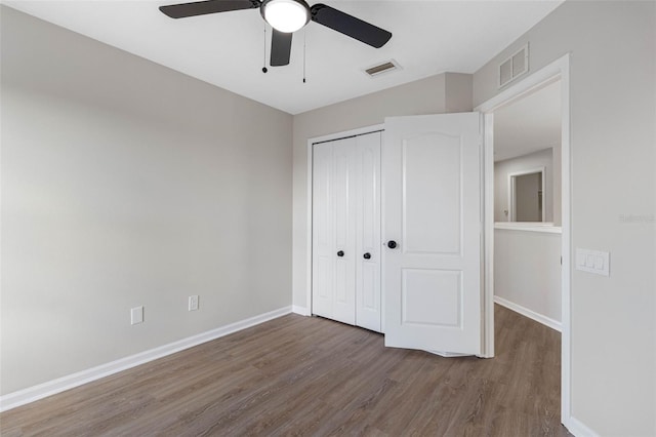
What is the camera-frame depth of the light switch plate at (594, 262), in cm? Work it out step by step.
Edges: (574, 262), (609, 262)
True span parallel to the image plane ≈ 18.7 cm
Apparent span = 609 − 574 = 35 px
Focal length ≈ 300 px
Distance from the camera = focal length × true span / apparent span = 300 × 18.7 / 35 = 160.3 cm
